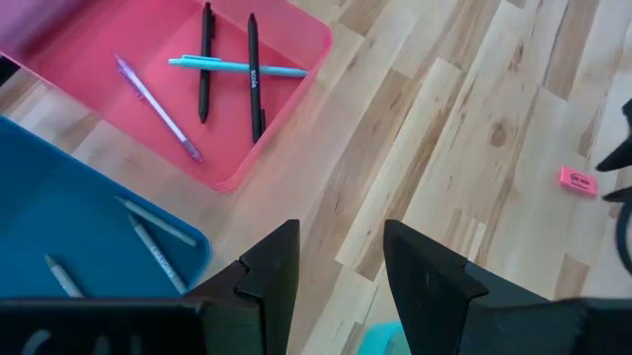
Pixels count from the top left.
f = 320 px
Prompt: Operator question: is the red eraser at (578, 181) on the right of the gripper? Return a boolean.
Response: true

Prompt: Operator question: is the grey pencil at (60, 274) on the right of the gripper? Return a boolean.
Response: false

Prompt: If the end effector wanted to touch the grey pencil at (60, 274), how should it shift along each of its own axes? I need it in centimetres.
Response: left 23.1 centimetres, down 11.3 centimetres, forward 13.0 centimetres

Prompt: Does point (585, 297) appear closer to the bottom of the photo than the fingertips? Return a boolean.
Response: true

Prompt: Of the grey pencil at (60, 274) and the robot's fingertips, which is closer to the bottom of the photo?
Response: the grey pencil at (60, 274)

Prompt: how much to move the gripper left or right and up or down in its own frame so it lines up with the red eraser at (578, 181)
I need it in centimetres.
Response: right 29.9 centimetres, down 7.5 centimetres

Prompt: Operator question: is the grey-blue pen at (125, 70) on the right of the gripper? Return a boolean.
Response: false

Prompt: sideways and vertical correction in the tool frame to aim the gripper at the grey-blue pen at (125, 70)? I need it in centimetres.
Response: left 20.7 centimetres, up 5.1 centimetres

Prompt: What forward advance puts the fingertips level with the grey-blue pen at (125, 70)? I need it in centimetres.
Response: 24.5 centimetres

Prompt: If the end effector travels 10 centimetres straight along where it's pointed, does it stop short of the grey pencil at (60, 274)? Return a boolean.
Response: true

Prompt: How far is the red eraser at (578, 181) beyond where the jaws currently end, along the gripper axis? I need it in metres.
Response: 0.259 metres

